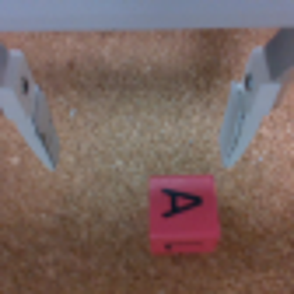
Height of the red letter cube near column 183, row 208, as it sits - 36 millimeters
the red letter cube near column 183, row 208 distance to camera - 190 millimeters
